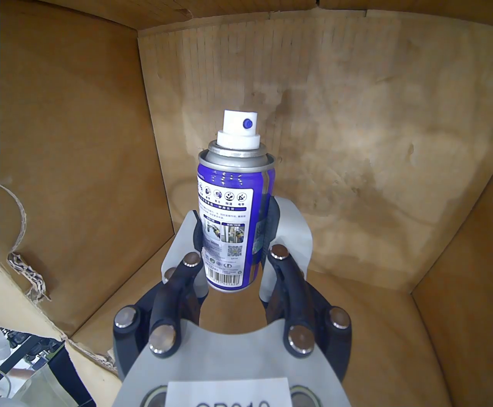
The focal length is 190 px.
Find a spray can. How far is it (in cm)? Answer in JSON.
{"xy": [235, 171], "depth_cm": 8.9}
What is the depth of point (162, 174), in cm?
22.1
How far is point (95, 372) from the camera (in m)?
0.137
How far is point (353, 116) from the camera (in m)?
0.132
